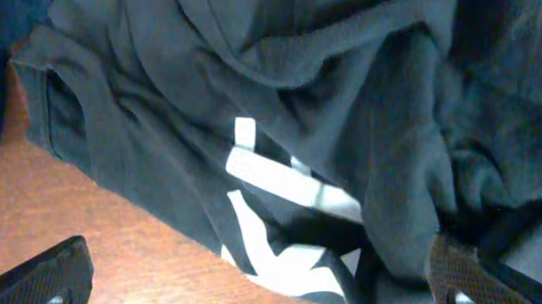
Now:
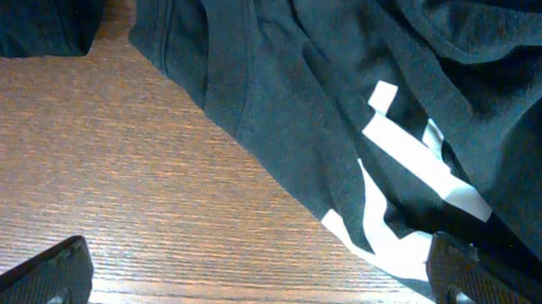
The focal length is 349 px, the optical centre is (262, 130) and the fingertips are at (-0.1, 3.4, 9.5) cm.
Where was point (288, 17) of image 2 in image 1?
[144, 88]
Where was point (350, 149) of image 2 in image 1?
[218, 187]
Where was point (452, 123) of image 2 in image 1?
[289, 143]
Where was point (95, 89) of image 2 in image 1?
[13, 185]
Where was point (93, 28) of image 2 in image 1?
out of view
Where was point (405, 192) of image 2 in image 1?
[282, 213]
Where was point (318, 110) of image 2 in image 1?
[182, 160]
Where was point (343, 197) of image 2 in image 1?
[222, 231]
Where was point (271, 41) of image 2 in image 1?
[131, 111]
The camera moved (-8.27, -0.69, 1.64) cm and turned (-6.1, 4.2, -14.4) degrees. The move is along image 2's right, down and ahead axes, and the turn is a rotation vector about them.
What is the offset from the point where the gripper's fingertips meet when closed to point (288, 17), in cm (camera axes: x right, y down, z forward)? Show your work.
In image 1: (144, 88)
Lens distortion: small
Corrected for the turn = (144, 88) rotated by (6.1, -4.2, 14.4) degrees = (132, 15)
Disparity in x = 132 - 288 = -156 px
Pixels from centre = 132 - 262 = -130 px
Depth = (focal length * move right - pixels from centre * move ahead) / disparity = (349 * (-8.27) - (-130) * 1.64) / (-156) = (-2886.23 - (-213.2)) / (-156) = -2673.03 / (-156) = 17.1 cm
Right of the camera = (x - centre x) * depth / focal length = (288 - 262) * 17.1 / 349 = 1.3 cm
Down from the camera = (y - centre y) * depth / focal length = (17 - 130) * 17.1 / 349 = -5.5 cm
Offset = (right, down, depth) - fingertips = (1.3, -5.5, 17.1) - (-0.1, 3.4, 9.5) = (1.4, -8.9, 7.6) cm
Between the fingers? no
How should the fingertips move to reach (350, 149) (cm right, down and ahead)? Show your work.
In image 1: (218, 187)
Lens distortion: small
Corrected for the turn = (218, 187) rotated by (6.1, -4.2, 14.4) degrees = (184, 134)
Disparity in x = 184 - 350 = -166 px
Pixels from centre = 184 - 262 = -78 px
Depth = (focal length * move right - pixels from centre * move ahead) / disparity = (349 * (-8.27) - (-78) * 1.64) / (-166) = (-2886.23 - (-127.92)) / (-166) = -2758.31 / (-166) = 16.6 cm
Right of the camera = (x - centre x) * depth / focal length = (350 - 262) * 16.6 / 349 = 4.2 cm
Down from the camera = (y - centre y) * depth / focal length = (149 - 130) * 16.6 / 349 = 0.9 cm
Offset = (right, down, depth) - fingertips = (4.2, 0.9, 16.6) - (-0.1, 3.4, 9.5) = (4.3, -2.5, 7.1) cm
Between the fingers? no
